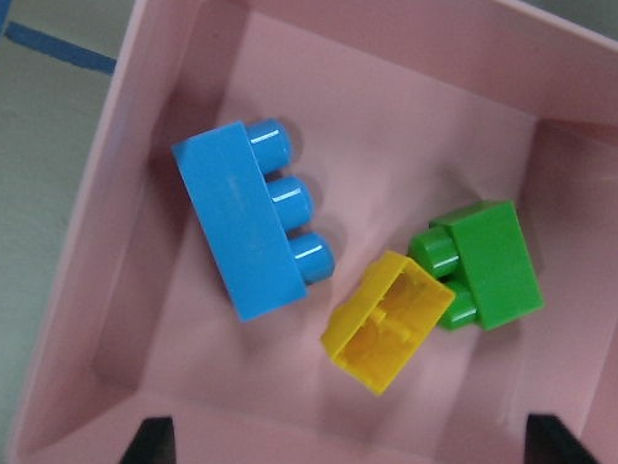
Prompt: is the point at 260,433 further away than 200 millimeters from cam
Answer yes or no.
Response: Yes

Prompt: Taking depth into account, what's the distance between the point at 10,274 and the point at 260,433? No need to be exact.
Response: 160 millimeters

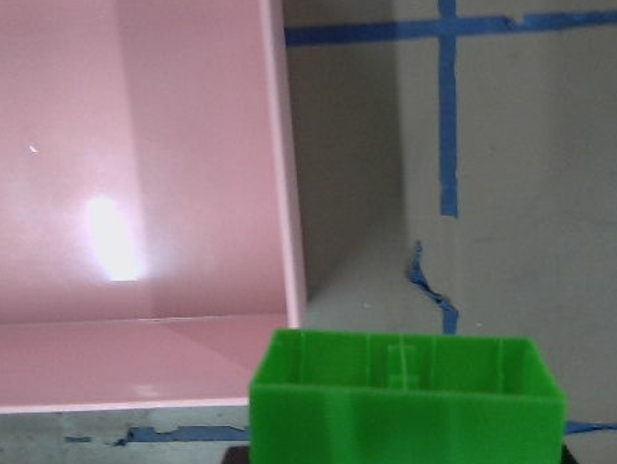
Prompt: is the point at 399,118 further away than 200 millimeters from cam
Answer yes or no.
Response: Yes

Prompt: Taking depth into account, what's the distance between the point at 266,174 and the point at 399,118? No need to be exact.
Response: 83 millimeters

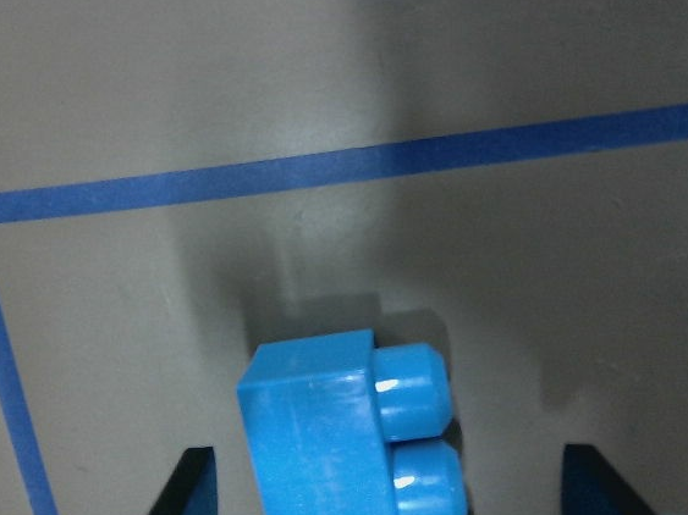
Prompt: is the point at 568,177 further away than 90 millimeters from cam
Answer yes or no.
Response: Yes

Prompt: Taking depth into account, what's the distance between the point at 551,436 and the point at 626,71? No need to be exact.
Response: 114 millimeters

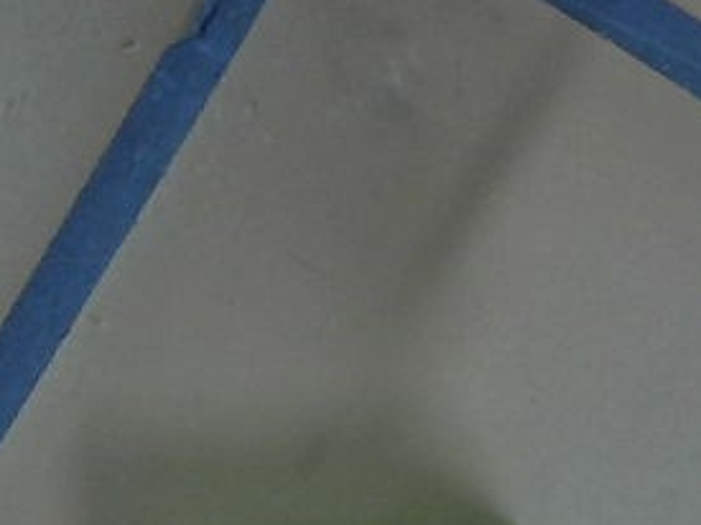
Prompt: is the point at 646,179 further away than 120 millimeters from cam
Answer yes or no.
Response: Yes

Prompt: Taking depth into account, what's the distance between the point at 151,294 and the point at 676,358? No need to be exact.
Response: 87 millimeters

